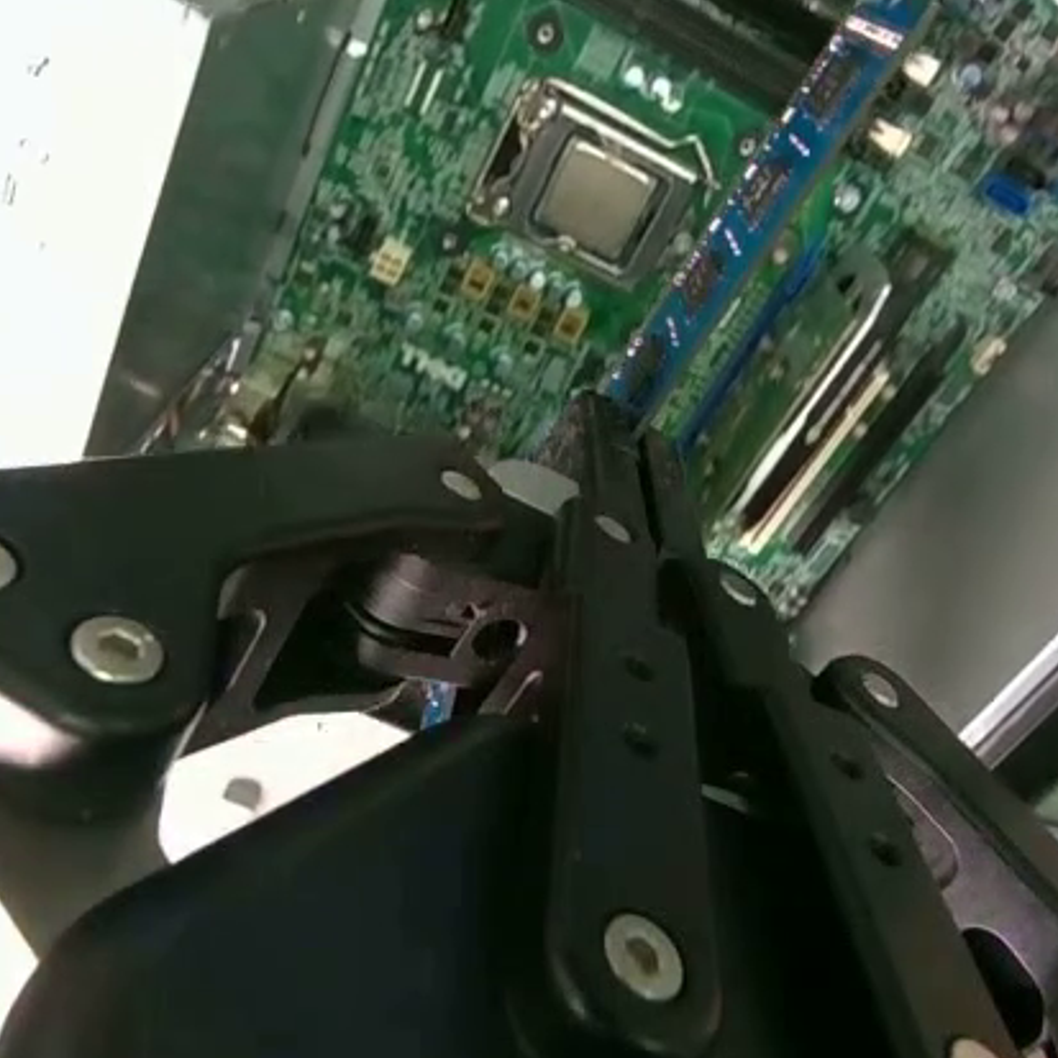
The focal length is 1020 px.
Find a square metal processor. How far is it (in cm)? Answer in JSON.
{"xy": [598, 198], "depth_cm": 34.2}
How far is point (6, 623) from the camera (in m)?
0.069
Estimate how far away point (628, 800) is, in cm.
7.7
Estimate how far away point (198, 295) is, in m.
0.293
